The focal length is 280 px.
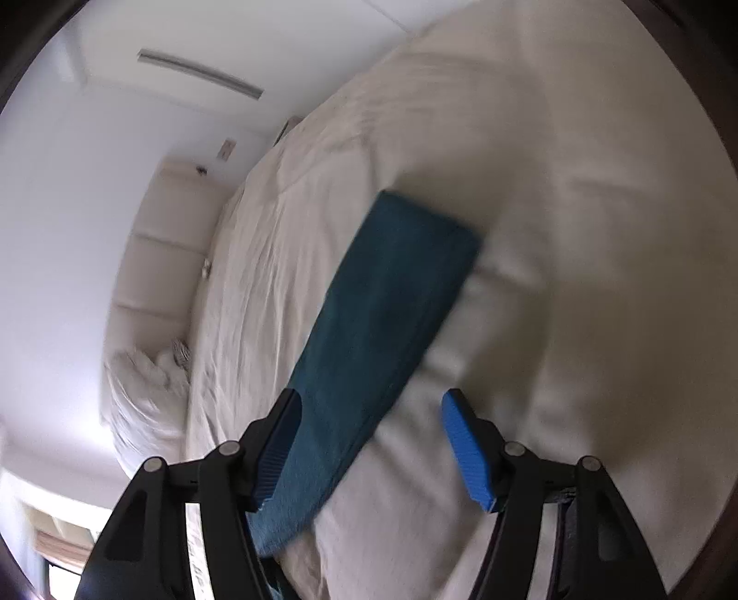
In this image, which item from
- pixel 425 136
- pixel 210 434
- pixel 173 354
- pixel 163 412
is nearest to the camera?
pixel 425 136

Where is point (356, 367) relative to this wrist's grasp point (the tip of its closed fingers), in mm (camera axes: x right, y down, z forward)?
(-10, -3, 70)

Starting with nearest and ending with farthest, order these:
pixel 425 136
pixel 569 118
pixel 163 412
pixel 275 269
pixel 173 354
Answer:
pixel 569 118 → pixel 425 136 → pixel 275 269 → pixel 163 412 → pixel 173 354

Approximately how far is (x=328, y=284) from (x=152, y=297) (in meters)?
1.787

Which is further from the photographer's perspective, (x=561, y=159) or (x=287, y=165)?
(x=287, y=165)

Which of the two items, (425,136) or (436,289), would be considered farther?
(425,136)

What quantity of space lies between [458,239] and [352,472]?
0.538 ft

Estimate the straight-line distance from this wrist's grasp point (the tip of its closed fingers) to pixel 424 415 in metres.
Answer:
0.036

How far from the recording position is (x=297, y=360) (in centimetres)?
26.9

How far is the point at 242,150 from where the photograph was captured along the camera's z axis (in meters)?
1.730

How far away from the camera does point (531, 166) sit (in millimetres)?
125

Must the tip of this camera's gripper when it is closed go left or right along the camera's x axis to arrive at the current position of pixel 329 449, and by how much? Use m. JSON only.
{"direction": "left", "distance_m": 0.031}

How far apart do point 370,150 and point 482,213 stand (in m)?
0.172

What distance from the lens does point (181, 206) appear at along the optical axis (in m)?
1.456

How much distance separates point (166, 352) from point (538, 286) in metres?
1.835

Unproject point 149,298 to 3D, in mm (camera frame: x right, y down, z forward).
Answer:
(-1406, -139, 1403)

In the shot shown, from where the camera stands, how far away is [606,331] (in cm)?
8.6

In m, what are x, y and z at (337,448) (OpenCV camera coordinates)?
(-0.023, 0.091, 0.188)

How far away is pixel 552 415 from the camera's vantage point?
9.6cm

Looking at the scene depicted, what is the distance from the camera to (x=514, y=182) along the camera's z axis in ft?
0.437

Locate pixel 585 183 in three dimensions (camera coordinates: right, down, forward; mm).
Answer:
(109, -69, 99)

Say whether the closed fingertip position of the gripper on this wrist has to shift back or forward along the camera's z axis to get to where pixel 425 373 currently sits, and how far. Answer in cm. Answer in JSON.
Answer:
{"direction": "forward", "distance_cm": 2.4}

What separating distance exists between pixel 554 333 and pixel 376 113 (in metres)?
0.310

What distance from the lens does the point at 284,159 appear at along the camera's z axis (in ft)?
2.011

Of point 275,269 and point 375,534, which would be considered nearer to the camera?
point 375,534

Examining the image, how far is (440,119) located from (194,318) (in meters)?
1.579

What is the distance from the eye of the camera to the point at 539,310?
111mm
